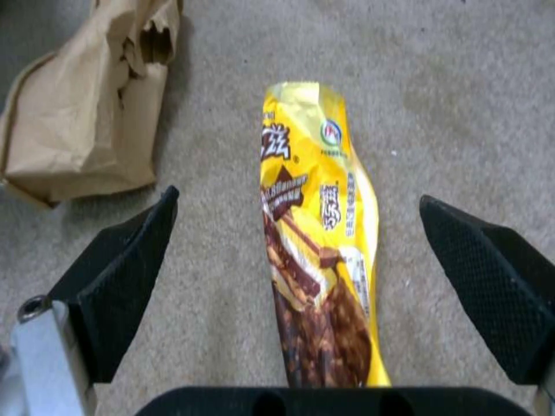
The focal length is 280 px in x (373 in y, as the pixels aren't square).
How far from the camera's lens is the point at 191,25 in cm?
26.4

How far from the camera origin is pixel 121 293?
80 mm

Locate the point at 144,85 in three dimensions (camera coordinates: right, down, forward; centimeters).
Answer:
(-9.4, -6.4, 19.5)

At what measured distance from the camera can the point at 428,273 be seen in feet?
0.60

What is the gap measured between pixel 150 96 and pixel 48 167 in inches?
2.86

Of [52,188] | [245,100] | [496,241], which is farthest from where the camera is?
[245,100]

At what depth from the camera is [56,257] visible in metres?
0.17

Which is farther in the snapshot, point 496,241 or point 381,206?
point 381,206

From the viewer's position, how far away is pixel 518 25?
0.27 m

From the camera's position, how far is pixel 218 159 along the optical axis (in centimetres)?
21.0

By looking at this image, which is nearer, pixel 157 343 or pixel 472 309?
pixel 472 309

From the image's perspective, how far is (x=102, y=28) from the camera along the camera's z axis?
173 mm

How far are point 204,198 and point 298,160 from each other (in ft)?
0.23

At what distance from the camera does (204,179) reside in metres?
0.20

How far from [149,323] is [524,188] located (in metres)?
0.27

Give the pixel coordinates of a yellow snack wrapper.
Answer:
[321,231]

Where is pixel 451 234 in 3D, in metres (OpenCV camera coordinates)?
(0.061, 0.007, 0.100)

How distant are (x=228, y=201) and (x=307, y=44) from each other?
5.52 inches
